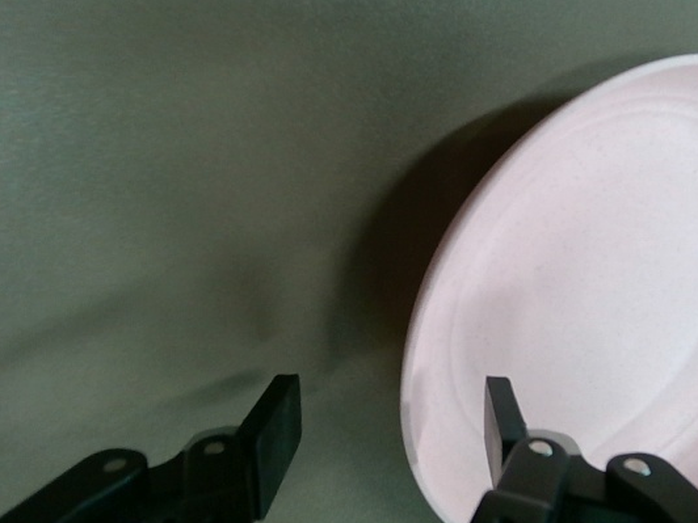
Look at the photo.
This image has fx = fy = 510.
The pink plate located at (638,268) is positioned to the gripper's right.
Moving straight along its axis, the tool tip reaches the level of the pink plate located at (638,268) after 0.042 meters.
